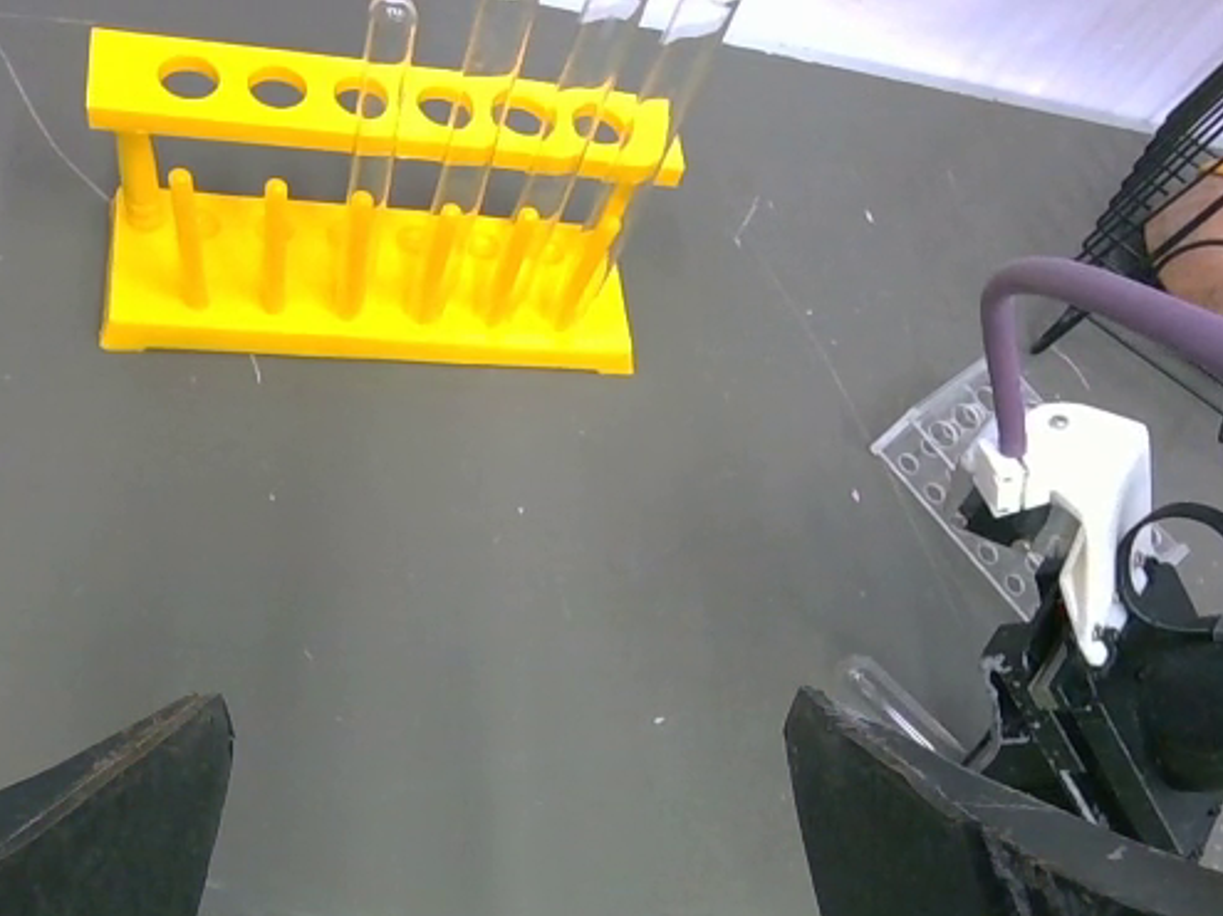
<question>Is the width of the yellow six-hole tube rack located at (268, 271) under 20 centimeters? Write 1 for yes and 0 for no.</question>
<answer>1</answer>
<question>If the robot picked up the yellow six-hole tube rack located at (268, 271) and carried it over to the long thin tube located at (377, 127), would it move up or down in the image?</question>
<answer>Up.</answer>
